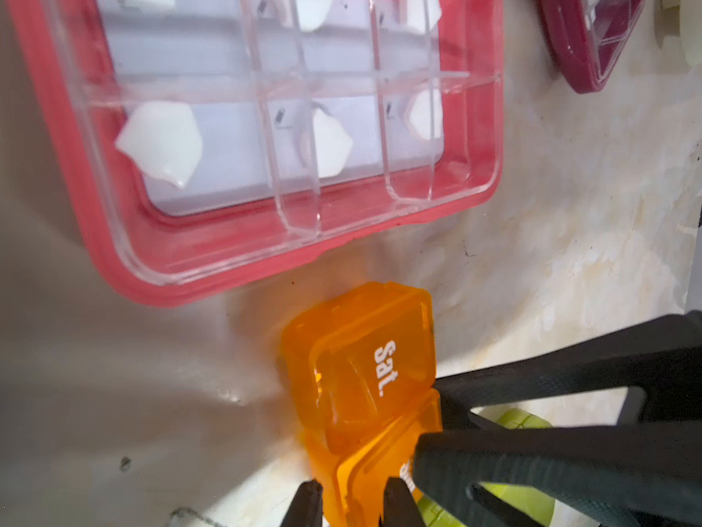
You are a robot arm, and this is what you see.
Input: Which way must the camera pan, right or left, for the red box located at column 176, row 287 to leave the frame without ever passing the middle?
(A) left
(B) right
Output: B
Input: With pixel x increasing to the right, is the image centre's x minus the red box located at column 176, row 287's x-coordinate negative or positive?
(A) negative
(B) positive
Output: B
